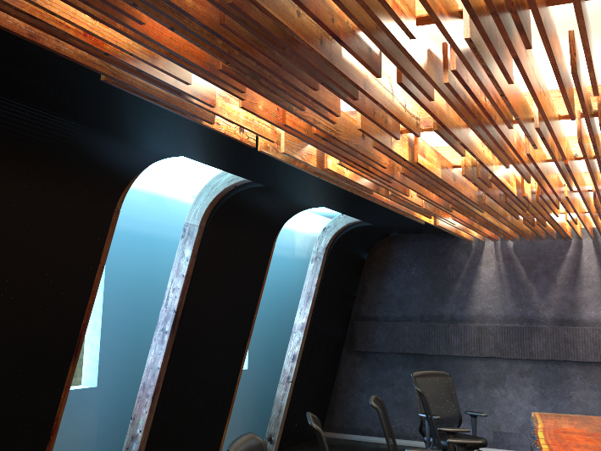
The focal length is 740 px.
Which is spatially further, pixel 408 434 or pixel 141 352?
pixel 408 434

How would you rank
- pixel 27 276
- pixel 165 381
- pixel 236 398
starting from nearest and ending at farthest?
1. pixel 27 276
2. pixel 165 381
3. pixel 236 398

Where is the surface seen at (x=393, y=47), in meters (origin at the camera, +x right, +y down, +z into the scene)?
(0.40, -0.77, 3.18)

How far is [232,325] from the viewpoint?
8403 millimetres

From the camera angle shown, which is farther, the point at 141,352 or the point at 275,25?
the point at 141,352

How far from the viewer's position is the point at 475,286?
11.1 meters

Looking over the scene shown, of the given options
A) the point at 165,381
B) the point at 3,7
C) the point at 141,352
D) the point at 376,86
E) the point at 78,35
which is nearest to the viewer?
the point at 3,7

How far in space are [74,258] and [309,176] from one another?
218cm

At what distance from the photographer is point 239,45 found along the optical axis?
3.05 m

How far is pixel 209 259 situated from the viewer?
300 inches

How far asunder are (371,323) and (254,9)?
30.6 ft

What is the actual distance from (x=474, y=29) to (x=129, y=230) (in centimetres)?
591

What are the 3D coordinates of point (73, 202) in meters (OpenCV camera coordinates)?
(-1.74, -0.18, 5.63)

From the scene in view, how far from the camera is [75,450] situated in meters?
7.40

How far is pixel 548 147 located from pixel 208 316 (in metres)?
4.22

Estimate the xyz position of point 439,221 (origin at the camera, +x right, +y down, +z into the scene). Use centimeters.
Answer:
(168, -6, 917)

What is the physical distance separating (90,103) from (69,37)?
1.44m

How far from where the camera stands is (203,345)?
7940 millimetres

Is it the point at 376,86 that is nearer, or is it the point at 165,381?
the point at 376,86

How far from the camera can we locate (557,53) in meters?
3.32

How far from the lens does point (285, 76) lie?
346 cm

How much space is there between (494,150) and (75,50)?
9.53 feet

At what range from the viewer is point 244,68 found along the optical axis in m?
3.40
